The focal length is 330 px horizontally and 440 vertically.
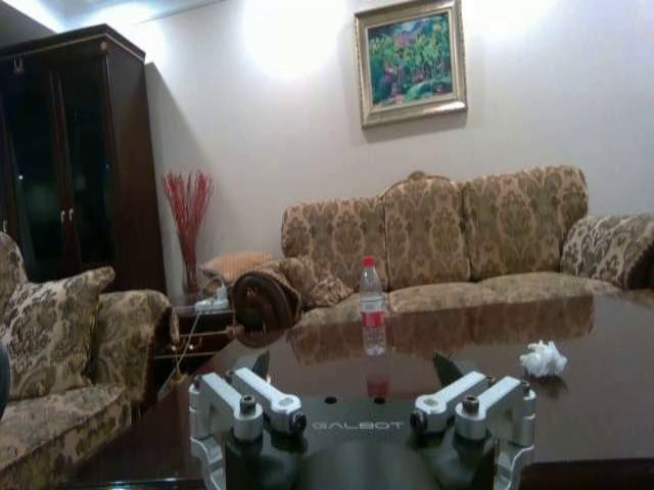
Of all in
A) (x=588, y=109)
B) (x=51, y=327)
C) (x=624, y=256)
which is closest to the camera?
(x=51, y=327)

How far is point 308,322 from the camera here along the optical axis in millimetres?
1715

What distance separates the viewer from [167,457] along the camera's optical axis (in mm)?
573

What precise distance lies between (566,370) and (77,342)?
1.508m

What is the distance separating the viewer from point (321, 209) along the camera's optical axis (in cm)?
232.3

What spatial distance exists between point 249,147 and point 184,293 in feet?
3.313

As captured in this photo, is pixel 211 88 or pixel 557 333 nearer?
pixel 557 333

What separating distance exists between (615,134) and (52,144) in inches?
159.26

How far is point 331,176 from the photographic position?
257.5cm

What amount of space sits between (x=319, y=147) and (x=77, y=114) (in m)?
1.799

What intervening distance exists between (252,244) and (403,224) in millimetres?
1213

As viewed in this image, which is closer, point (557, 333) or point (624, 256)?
point (557, 333)

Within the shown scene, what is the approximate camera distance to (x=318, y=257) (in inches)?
89.49

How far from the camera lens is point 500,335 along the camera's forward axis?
90.1cm

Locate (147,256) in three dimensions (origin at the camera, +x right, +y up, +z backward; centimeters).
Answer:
(-146.3, -3.3, -263.7)

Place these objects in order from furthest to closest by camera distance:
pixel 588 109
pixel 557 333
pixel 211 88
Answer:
pixel 211 88 → pixel 588 109 → pixel 557 333

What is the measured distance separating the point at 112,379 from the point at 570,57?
301.8 centimetres

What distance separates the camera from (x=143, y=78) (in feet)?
8.926

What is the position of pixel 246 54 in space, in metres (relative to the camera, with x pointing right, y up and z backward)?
(-0.668, 1.174, -2.631)

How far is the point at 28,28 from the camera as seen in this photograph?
265.2cm

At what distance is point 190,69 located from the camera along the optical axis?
270.9 cm

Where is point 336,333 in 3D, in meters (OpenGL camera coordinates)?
(0.020, -0.210, -1.133)

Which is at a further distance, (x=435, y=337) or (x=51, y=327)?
(x=51, y=327)
